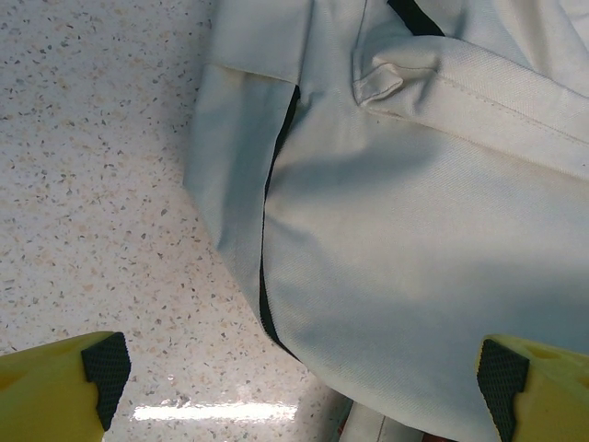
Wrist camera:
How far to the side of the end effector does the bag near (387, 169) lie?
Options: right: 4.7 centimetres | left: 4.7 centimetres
right: 4.7 centimetres
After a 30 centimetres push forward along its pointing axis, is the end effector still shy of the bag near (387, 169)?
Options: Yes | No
No
